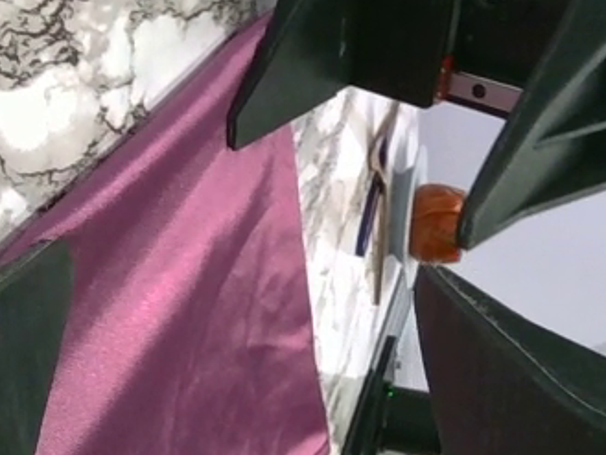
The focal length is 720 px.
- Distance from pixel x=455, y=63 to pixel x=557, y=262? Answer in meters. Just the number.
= 0.707
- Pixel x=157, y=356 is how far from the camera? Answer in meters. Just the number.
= 0.213
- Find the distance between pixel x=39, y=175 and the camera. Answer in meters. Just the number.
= 0.151
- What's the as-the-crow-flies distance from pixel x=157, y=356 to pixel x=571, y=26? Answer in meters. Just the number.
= 0.154
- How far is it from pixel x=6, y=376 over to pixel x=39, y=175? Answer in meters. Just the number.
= 0.045
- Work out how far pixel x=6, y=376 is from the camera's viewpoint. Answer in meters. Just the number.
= 0.125
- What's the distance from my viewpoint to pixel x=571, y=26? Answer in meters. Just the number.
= 0.209
